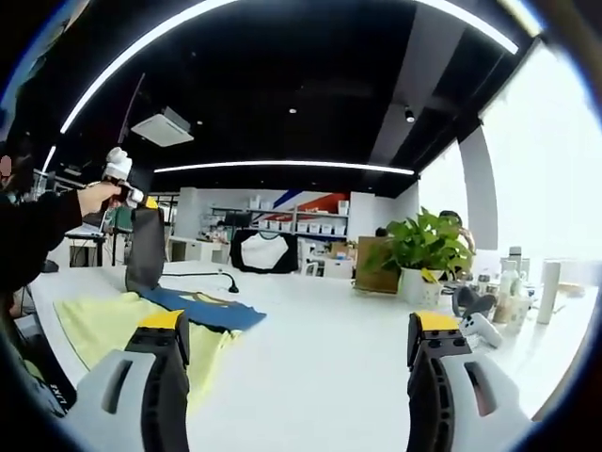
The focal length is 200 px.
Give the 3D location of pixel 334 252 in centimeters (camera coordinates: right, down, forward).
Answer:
(57.7, 44.5, 316.8)

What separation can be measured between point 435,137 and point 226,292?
138.33 inches

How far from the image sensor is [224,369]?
209 mm

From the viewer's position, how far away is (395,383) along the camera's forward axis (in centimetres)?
18.6

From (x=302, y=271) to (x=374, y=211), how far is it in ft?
11.330

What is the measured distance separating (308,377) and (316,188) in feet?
18.512

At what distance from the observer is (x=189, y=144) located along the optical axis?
375.5cm

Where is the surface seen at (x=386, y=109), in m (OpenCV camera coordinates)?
(1.185, -1.569, 2.175)

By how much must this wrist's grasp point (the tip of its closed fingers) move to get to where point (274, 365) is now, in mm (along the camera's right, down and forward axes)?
(-48, 155, 114)

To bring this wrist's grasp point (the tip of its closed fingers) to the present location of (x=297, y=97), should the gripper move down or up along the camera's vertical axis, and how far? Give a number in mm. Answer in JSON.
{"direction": "up", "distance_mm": 1866}

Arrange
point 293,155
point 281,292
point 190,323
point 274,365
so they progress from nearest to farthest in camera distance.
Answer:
point 274,365 < point 190,323 < point 281,292 < point 293,155

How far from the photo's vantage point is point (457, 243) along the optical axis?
0.528m

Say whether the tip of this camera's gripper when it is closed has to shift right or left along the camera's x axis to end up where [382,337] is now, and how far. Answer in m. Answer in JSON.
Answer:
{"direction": "right", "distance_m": 0.168}

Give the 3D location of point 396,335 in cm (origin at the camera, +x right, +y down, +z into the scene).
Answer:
(21.6, 24.4, 35.1)

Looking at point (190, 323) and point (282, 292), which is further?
point (282, 292)

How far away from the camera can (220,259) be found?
4.031m

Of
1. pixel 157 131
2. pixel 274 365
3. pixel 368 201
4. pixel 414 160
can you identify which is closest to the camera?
pixel 274 365

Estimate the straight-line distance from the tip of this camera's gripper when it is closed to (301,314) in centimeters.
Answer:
40.9

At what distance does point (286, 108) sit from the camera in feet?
8.774

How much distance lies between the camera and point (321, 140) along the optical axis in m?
3.532

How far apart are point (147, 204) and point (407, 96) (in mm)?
2677

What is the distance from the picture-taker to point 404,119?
2244 millimetres

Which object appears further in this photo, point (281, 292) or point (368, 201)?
point (368, 201)

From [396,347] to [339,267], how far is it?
2.686 m

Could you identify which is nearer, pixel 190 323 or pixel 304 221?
pixel 190 323

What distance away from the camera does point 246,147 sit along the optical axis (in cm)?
400.2

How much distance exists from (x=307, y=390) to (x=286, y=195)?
18.458 feet
